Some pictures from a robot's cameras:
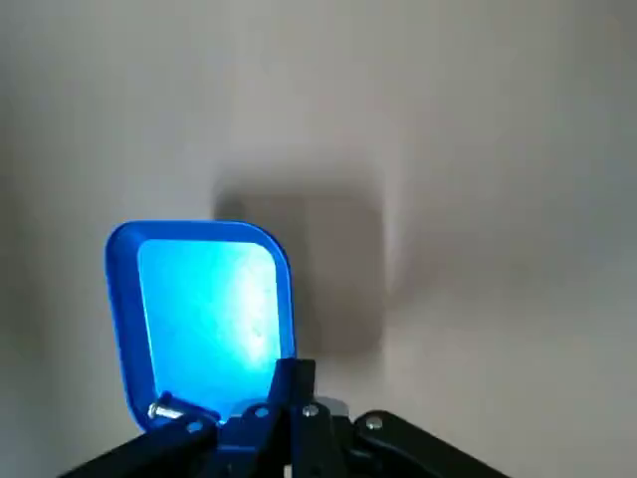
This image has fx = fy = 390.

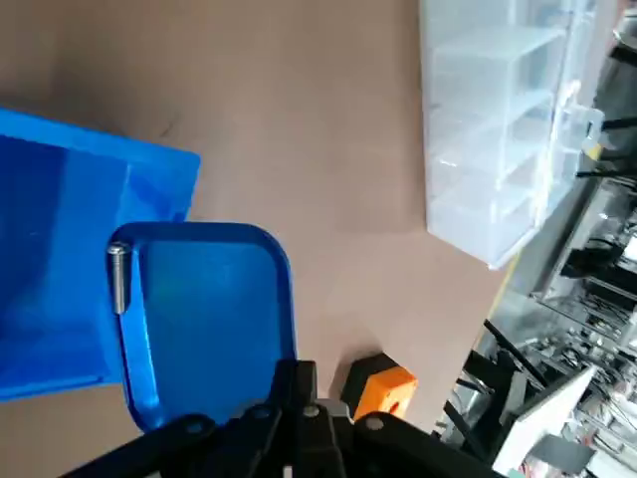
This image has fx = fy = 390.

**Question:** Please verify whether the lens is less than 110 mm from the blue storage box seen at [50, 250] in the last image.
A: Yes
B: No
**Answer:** B

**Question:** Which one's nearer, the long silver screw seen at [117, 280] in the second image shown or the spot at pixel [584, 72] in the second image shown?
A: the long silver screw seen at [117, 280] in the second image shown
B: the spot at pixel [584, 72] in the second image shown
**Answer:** A

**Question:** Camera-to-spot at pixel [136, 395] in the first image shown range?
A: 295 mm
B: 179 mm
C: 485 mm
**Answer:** B

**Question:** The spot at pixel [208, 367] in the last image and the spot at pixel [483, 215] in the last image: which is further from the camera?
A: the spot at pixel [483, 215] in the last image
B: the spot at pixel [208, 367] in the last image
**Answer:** A

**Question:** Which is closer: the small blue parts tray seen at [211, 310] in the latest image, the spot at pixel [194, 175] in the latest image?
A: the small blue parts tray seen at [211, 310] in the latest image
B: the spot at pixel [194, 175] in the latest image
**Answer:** A

